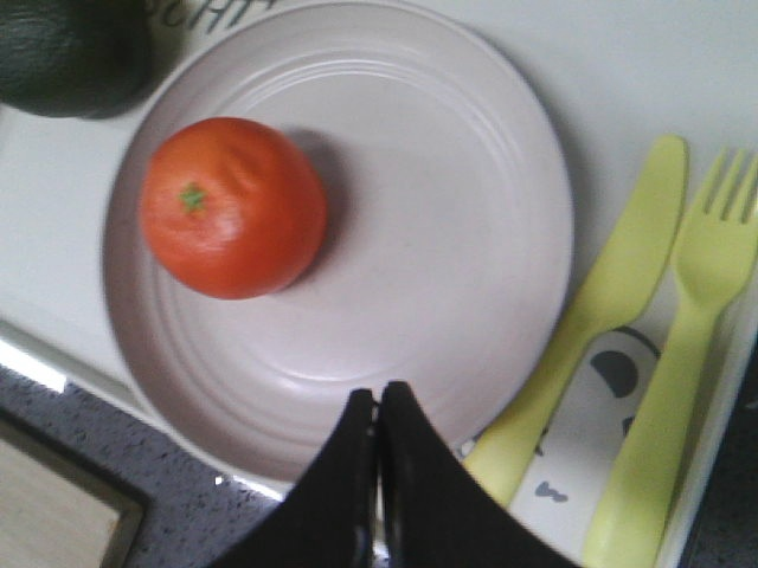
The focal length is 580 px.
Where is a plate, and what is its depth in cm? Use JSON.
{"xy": [432, 289], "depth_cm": 23.5}
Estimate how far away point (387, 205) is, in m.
0.247
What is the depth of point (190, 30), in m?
0.294
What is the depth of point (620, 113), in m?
0.226
